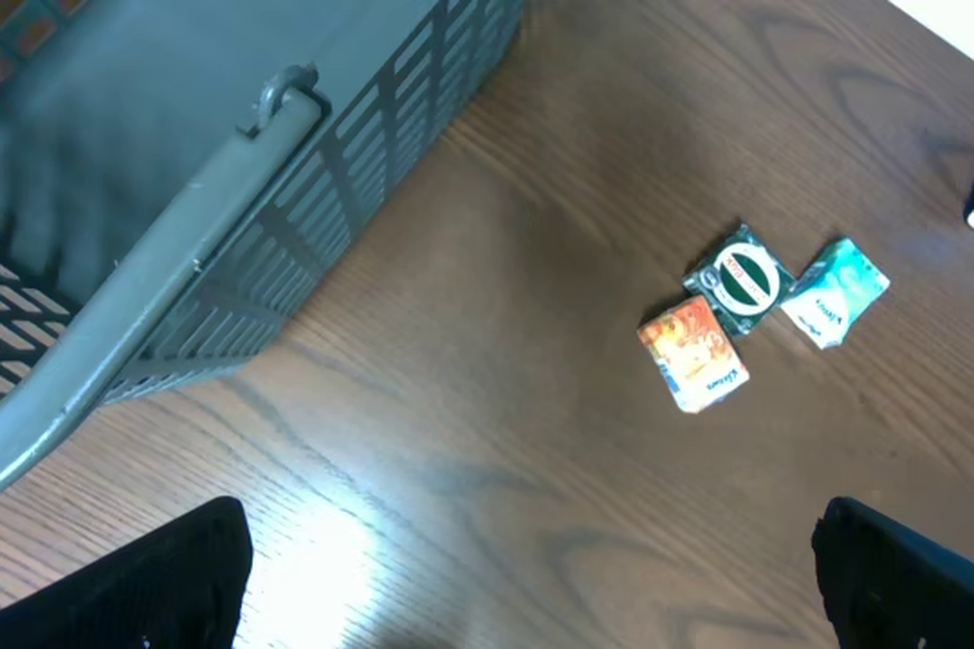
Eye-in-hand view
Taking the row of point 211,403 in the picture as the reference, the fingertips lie below it.
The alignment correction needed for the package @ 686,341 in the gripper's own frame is 0.12 metres to the right and 0.13 metres down.
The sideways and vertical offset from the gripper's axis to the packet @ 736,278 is 0.16 metres to the right and 0.09 metres down.
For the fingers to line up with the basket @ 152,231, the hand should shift 0.11 metres to the left.
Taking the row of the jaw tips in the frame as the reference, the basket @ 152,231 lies above it.
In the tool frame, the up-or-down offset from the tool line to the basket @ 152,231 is 0.02 metres up.
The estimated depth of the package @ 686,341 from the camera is 0.43 metres.
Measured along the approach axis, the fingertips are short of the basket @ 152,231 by 0.10 metres.
